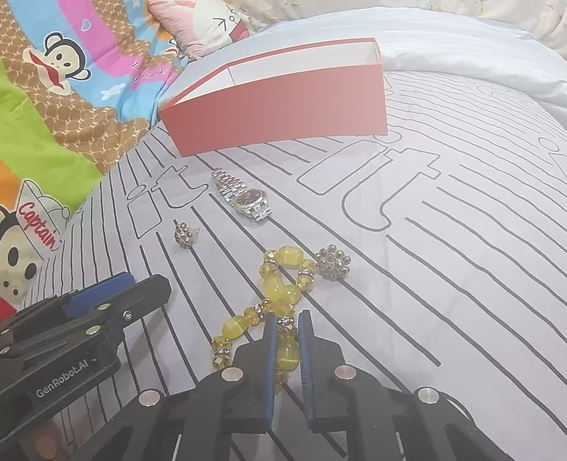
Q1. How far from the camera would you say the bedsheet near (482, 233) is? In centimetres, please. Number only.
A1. 12.5

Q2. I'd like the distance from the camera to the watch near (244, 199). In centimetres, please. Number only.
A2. 19.1

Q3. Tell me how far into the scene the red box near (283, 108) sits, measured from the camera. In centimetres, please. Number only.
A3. 21.9

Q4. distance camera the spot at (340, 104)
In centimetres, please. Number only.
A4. 20.3

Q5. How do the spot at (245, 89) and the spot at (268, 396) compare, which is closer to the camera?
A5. spot at (268, 396)

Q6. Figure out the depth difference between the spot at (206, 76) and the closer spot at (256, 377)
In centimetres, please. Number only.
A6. 24.9

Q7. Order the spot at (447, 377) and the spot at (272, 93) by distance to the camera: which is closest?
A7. spot at (447, 377)

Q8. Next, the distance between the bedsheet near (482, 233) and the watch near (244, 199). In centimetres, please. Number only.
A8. 15.9

